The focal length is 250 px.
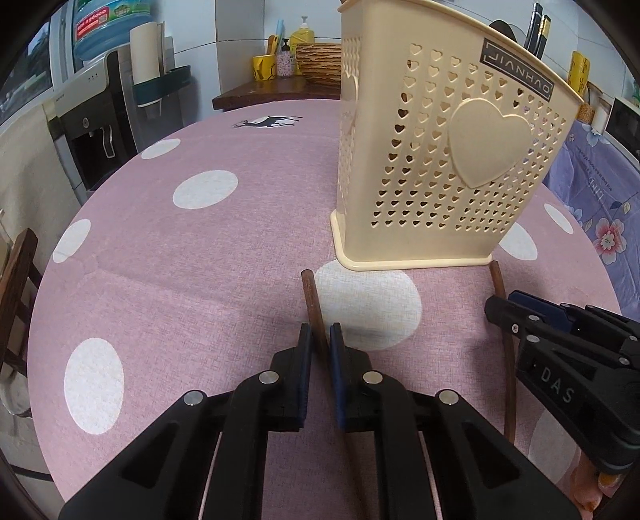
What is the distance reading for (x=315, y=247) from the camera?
0.558ft

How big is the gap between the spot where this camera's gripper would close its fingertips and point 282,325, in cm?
2.1

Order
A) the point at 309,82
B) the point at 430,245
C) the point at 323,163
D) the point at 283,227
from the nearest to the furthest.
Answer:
the point at 430,245 → the point at 283,227 → the point at 323,163 → the point at 309,82

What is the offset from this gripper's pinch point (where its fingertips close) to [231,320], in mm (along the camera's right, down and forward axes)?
(-51, -5, 3)

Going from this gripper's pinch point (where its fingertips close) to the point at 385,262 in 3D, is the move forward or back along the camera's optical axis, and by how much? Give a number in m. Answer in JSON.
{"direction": "forward", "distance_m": 0.028}

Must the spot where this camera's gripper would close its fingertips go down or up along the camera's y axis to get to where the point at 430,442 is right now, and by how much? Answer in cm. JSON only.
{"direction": "down", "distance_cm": 1.9}

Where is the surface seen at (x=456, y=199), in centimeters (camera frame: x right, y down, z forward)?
(7.6, -3.9, 11.9)

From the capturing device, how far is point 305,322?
0.14 metres

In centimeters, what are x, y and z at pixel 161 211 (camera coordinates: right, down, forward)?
(-15.2, -5.4, 19.4)

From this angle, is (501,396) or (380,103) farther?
(501,396)

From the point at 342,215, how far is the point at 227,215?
0.10m

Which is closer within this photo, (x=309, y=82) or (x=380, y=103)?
(x=380, y=103)

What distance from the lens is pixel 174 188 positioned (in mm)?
218

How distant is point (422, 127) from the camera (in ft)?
0.28

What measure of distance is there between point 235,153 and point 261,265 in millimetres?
185

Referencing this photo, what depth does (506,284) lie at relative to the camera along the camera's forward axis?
0.515 ft

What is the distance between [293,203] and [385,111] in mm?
130

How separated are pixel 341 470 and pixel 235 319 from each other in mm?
99

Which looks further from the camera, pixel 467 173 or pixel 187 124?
pixel 187 124

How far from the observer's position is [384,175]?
10.5 centimetres

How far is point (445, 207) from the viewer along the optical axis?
0.403ft

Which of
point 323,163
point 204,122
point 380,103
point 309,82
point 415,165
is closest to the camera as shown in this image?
point 380,103

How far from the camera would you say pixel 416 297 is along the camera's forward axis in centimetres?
14.8

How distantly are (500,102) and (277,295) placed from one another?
0.16 metres

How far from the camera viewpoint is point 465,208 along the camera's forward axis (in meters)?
0.12

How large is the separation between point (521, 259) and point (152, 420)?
308 millimetres

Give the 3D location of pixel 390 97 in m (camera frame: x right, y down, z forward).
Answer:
(0.027, -0.065, 0.074)
